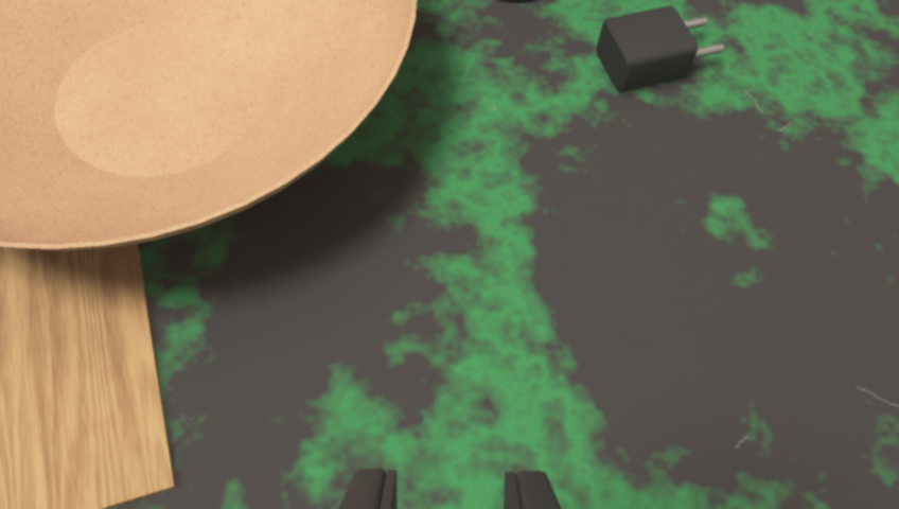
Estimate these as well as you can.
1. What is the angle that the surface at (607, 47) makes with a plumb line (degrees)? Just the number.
0
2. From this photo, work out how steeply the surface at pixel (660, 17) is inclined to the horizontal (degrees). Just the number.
0
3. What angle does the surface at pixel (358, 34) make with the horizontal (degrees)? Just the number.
39
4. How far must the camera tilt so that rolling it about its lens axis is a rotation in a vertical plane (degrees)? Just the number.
60
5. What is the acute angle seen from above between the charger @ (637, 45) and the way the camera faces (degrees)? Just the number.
69
